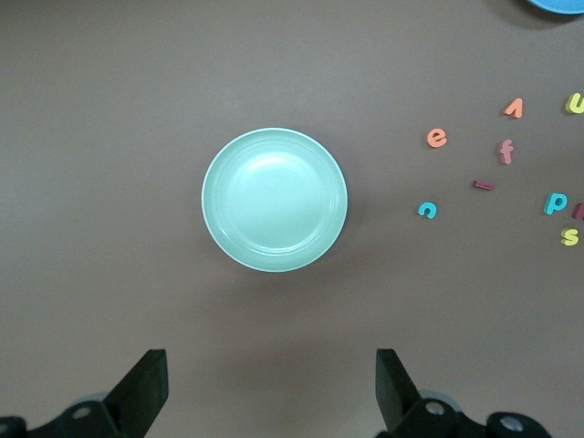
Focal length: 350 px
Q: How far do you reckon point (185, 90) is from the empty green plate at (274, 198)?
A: 18.7 centimetres.
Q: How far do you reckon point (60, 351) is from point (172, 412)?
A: 20.0 centimetres.
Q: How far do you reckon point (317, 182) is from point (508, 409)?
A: 48.7 centimetres.
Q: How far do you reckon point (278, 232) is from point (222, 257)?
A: 9.3 centimetres.
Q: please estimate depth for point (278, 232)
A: 50.7 centimetres.
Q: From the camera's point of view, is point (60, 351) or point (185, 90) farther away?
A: Point (60, 351).
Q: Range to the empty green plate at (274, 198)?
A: 49.8 centimetres.
